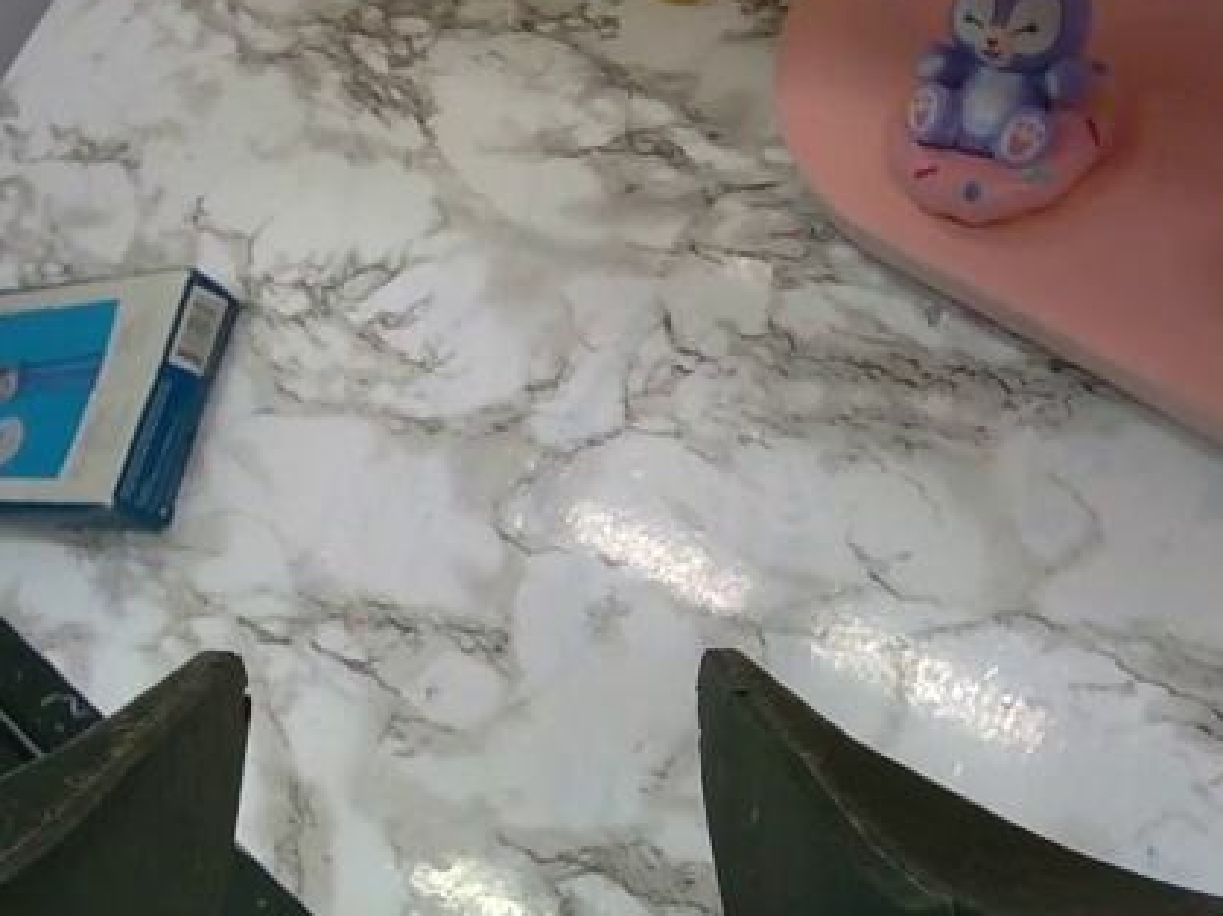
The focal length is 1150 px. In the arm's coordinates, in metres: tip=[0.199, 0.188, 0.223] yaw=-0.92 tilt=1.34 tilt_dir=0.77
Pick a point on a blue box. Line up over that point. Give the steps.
Blue box: at (51, 401)
Where the gripper would land: (851, 877)
Offset right in the image ≈ -0.325 m
Offset up in the image ≈ 0.232 m
Image right, in the arm's axes = (cos(yaw), sin(yaw)) = (cos(-0.92), sin(-0.92)) = (0.606, -0.796)
Image up, in the arm's axes = (-sin(yaw), cos(yaw)) = (0.796, 0.606)
Move = offset right × image right + offset up × image up = -0.325 × (0.606, -0.796) + 0.232 × (0.796, 0.606) = (-0.012, 0.399) m
Goal = tip + move = (0.199, 0.188) + (-0.012, 0.399) = (0.187, 0.587) m
Distance to move = √((-0.012)² + 0.399²) = 0.399 m
Lined up to begin with (within 0.02 m)? 0.399 ≥ 0.02, so no
